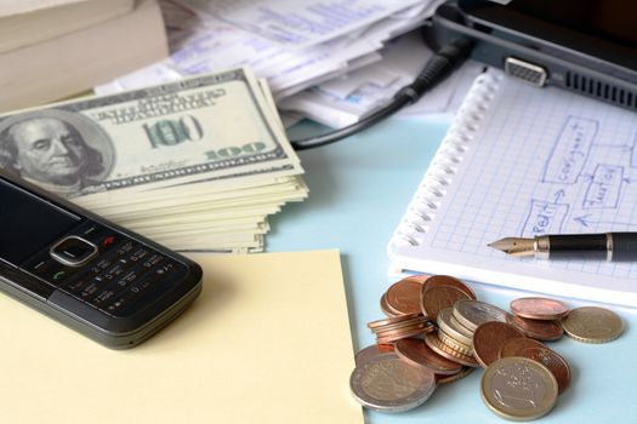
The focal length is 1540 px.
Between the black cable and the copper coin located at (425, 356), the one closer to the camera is the copper coin.
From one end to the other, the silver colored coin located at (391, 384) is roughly 0.03 m.
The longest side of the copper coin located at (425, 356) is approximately 0.02 m.
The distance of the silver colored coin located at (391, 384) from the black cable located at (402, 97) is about 0.18 m.
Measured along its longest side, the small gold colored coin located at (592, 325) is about 0.02 m.
